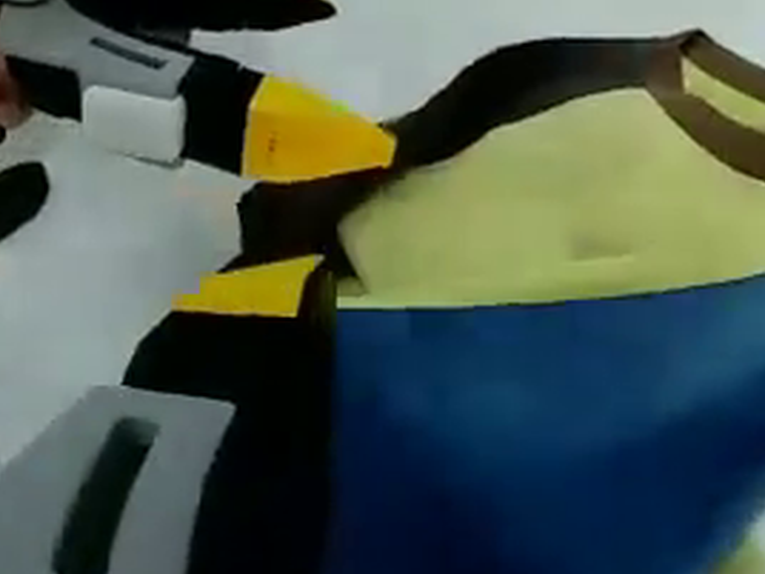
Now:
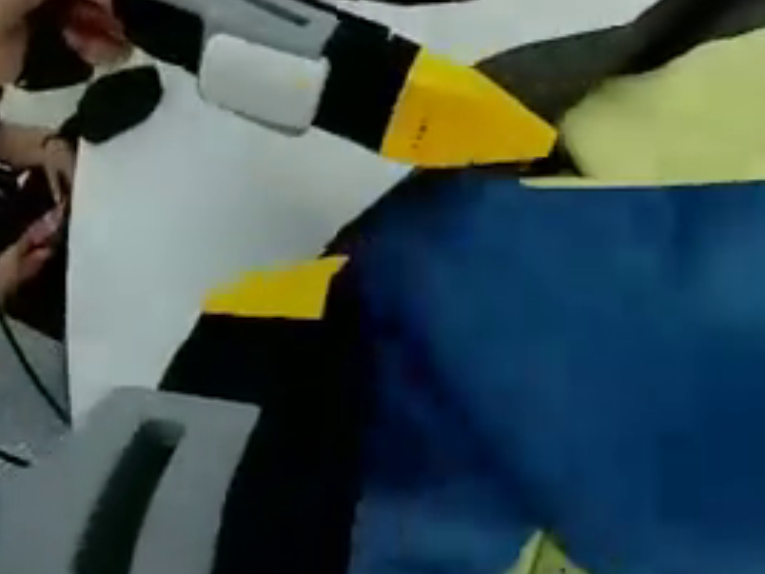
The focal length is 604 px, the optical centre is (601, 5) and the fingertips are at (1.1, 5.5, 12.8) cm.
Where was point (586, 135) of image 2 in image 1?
[367, 242]
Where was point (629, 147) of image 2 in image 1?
[408, 254]
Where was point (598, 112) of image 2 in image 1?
[381, 214]
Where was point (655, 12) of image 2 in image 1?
[440, 100]
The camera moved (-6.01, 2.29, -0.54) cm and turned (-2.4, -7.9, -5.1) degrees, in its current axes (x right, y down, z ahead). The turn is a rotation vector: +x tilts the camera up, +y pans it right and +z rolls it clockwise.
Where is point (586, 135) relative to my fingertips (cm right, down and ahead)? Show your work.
Same point in image 1: (367, 242)
Lens distortion: too large to triangulate
Depth ≈ 23.6 cm
Right of the camera = (x − centre x) × depth / focal length = (586 − 601) × 23.6 / 604 = -0.6 cm
Down from the camera = (y − centre y) × depth / focal length = (135 − 5) × 23.6 / 604 = 5.1 cm
Offset = (right, down, depth) − fingertips = (-0.6, 5.1, 23.6) − (1.1, 5.5, 12.8) = (-1.7, -0.4, 10.8) cm
Between the fingers? no
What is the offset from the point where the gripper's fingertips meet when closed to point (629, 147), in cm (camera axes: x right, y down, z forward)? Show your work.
Same point in image 1: (408, 254)
Lens distortion: too large to triangulate
Depth ≈ 23.4 cm
Right of the camera = (x − centre x) × depth / focal length = (629 − 601) × 23.4 / 604 = 1.1 cm
Down from the camera = (y − centre y) × depth / focal length = (147 − 5) × 23.4 / 604 = 5.5 cm
Offset = (right, down, depth) − fingertips = (1.1, 5.5, 23.4) − (1.1, 5.5, 12.8) = (0.0, 0.0, 10.6) cm
Between the fingers? no
